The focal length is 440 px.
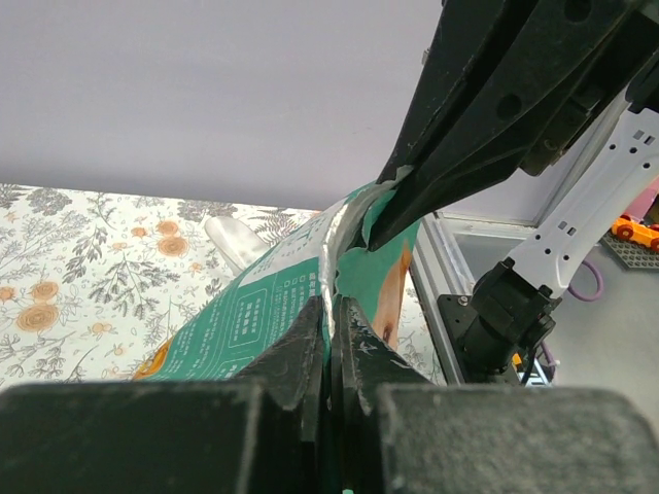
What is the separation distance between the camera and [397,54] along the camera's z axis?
2.025 feet

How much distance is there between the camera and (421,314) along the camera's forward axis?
61.3 centimetres

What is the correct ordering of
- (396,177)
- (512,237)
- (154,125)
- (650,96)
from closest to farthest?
(396,177) → (650,96) → (154,125) → (512,237)

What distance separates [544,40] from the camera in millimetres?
127

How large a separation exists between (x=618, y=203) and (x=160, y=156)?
603 mm

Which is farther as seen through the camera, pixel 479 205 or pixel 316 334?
pixel 479 205

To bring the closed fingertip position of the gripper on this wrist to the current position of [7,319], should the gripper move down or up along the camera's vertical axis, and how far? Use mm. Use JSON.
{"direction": "down", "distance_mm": 60}

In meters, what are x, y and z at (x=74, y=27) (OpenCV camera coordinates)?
(-0.316, -0.273, 0.556)

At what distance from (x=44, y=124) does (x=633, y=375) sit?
898mm

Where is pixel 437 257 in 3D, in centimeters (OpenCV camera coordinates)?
(17.5, 1.8, 71.3)

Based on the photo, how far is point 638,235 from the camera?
0.829 metres

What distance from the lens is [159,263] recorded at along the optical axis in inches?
23.36

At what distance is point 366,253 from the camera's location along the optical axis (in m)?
0.180

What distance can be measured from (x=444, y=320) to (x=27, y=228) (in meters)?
0.573

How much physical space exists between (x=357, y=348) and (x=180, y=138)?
25.15 inches

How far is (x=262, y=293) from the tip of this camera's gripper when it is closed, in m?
0.027

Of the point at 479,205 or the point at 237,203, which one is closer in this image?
the point at 237,203

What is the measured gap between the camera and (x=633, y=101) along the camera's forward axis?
0.396 meters

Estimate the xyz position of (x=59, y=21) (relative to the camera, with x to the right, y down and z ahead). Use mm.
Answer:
(-332, -277, 550)

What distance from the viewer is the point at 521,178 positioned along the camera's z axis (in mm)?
783

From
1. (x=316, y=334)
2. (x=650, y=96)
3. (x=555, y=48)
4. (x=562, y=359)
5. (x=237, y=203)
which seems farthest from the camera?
(x=237, y=203)

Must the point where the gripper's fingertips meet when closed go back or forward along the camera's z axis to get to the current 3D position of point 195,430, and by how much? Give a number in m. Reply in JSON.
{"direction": "back", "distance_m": 0.118}

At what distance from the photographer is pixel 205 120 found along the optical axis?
0.651 m

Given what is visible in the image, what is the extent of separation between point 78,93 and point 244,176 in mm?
250

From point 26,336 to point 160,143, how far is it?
12.59 inches

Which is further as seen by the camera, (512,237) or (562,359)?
(512,237)

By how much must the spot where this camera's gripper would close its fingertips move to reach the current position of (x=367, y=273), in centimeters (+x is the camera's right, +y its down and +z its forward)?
(1.3, -1.0, 3.2)
